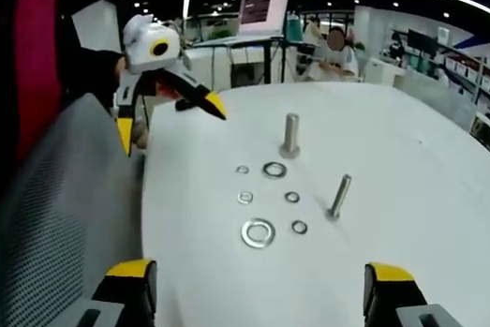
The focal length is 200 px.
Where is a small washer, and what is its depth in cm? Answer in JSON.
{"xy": [274, 170], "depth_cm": 28.6}
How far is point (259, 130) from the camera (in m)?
0.377
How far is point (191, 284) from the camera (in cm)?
16.2
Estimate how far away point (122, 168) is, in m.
0.266
